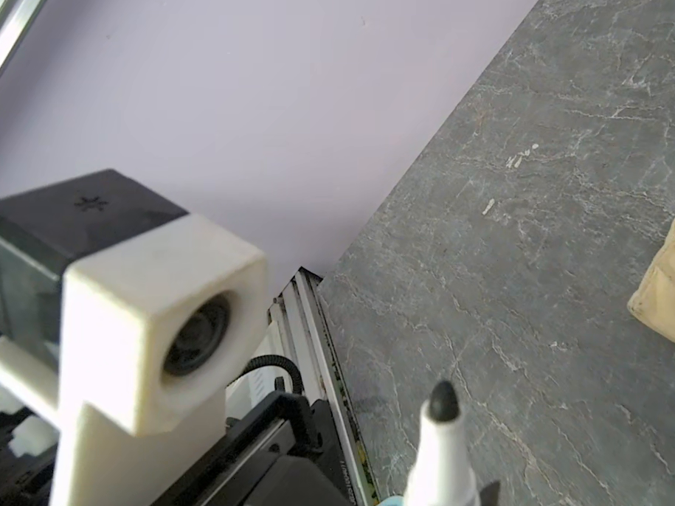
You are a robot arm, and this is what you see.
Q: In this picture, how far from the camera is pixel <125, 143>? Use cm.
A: 59.5 cm.
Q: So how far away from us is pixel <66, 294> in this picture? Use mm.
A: 97 mm.
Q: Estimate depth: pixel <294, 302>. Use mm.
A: 686 mm.
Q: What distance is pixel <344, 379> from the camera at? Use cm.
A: 53.0 cm.
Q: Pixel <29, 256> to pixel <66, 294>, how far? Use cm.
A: 1.0 cm.
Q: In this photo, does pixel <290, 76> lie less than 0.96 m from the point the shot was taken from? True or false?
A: True.
